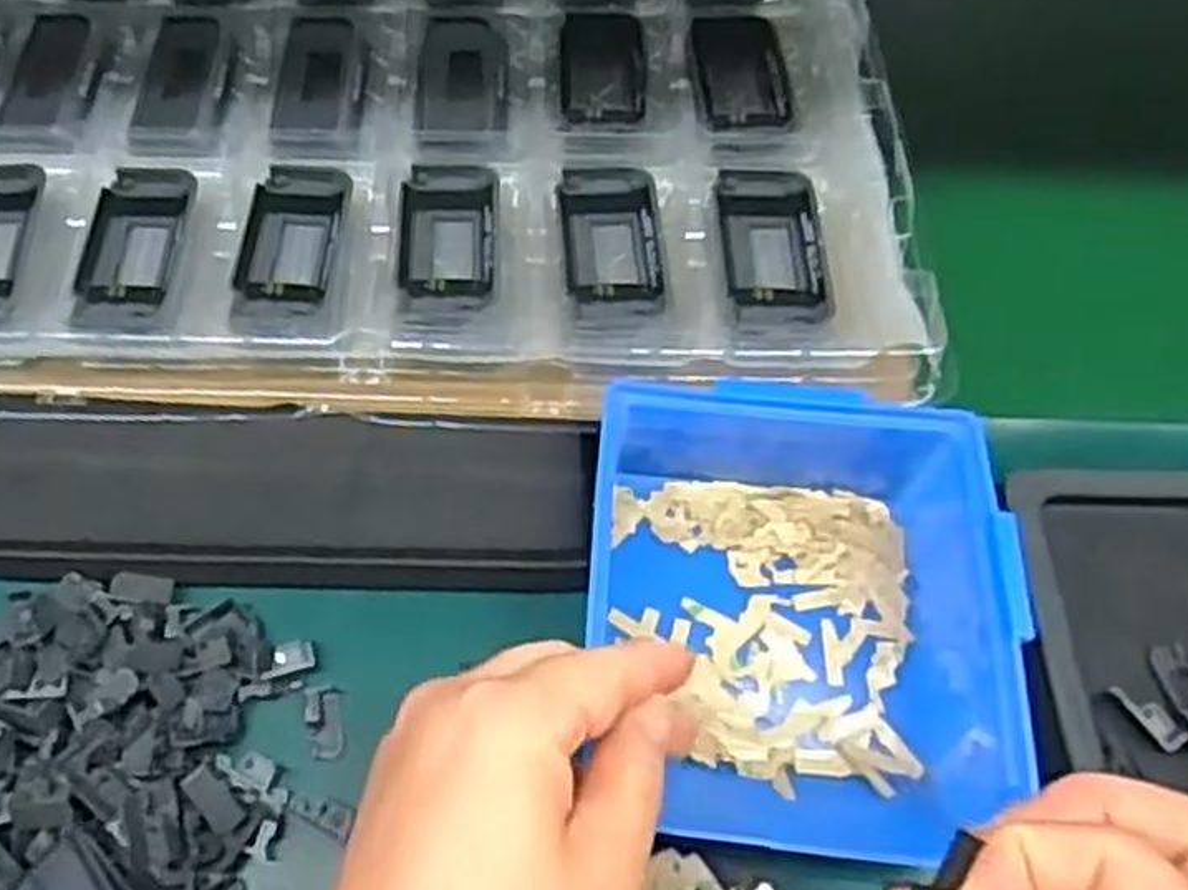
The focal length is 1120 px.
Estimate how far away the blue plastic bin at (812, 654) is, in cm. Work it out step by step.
Edge pixels: (812, 386), (812, 855)
Physical span ≈ 15.1 cm
Apparent span = 855 - 386 = 469 px
Depth = focal length * physical span / apparent span = 1120 * 15.1 / 469 = 36.1 cm
